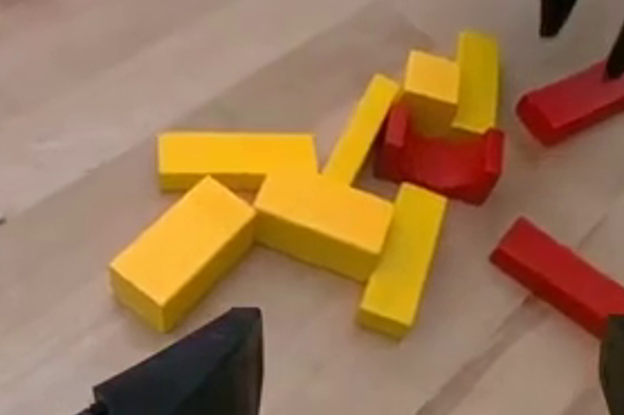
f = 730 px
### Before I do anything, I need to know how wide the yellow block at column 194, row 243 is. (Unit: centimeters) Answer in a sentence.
That'd be about 3.5 cm.

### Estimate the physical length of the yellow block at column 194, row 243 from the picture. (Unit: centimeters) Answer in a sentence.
It's about 6.4 cm long.

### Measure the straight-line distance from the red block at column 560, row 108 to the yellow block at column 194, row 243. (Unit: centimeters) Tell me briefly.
Estimated: 22.5 cm.

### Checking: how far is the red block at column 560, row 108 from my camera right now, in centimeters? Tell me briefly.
Somewhere near 41.4 cm.

